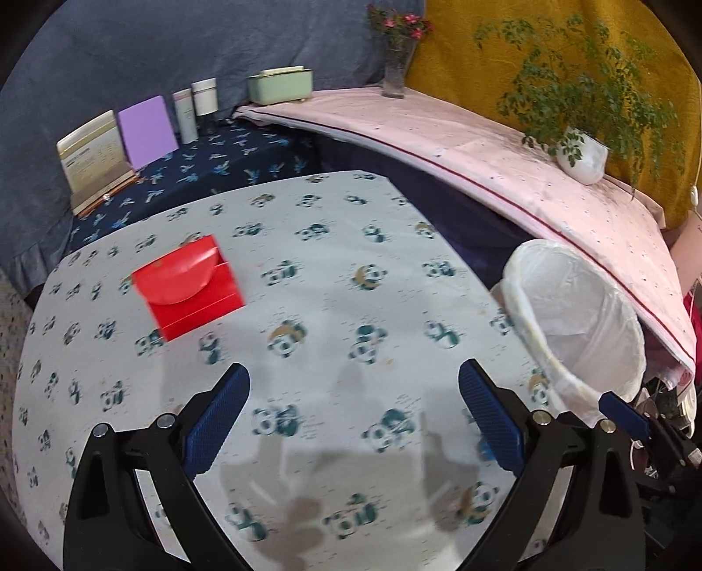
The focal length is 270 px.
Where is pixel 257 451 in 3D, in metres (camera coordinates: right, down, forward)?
(-0.067, 0.118, 0.157)

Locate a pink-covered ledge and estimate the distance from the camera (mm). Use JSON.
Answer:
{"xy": [505, 154], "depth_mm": 505}

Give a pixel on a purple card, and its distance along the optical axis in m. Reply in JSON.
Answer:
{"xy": [146, 132], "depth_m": 0.546}

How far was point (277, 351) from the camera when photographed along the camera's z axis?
0.694ft

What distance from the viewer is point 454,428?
17.2 cm

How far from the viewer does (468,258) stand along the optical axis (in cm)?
65.4

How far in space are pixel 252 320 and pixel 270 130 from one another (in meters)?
0.705

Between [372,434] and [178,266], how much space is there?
0.214 meters

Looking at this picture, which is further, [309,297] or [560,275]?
[560,275]

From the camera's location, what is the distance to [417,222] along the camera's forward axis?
34.0cm

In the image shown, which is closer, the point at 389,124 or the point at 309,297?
the point at 309,297

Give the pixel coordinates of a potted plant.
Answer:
[582,156]

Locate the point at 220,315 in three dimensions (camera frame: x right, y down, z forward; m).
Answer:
(-0.123, 0.028, 0.231)

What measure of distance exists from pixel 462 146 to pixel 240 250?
0.487 meters

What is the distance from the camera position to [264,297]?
0.812ft

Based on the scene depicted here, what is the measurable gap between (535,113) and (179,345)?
2.654 ft

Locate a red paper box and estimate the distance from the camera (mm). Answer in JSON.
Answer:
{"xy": [188, 292], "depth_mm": 208}

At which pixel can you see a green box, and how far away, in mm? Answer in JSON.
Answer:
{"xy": [280, 86], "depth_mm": 647}

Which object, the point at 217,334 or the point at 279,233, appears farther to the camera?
the point at 279,233

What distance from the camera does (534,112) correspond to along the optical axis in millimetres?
448

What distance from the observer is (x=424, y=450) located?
162 mm

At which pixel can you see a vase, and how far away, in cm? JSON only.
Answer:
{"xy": [397, 57], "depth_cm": 76.9}

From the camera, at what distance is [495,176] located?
0.369m
